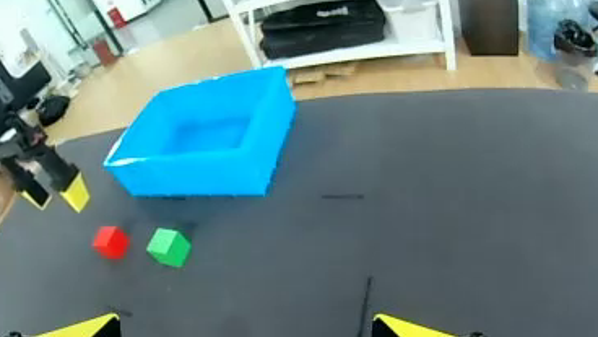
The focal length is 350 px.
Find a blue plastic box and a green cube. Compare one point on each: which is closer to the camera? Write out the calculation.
Blue plastic box: pixel (208, 135), depth ≈ 51.5 cm
Green cube: pixel (169, 246), depth ≈ 35.5 cm
Depths: 35.5 < 51.5
Closer to the camera: green cube
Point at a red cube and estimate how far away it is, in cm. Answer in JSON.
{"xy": [111, 241], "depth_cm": 40.4}
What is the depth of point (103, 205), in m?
0.510
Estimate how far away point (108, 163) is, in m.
0.436
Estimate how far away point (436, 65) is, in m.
1.593
